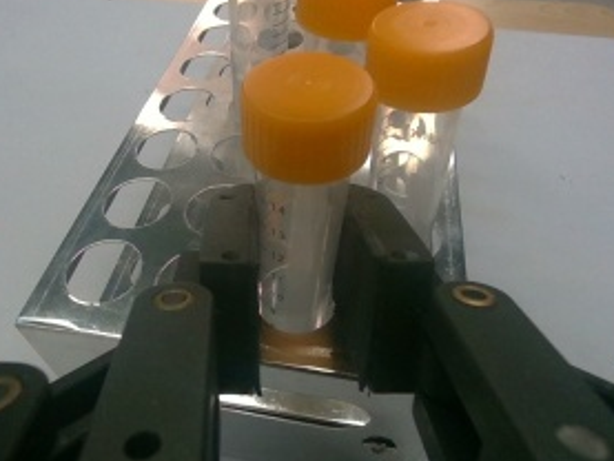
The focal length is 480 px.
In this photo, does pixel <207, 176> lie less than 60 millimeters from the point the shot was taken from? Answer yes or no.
No.
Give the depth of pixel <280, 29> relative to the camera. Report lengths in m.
0.117
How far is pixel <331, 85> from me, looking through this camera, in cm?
6.3
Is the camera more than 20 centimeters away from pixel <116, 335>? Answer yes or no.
No.
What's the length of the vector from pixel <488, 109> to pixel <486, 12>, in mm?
171
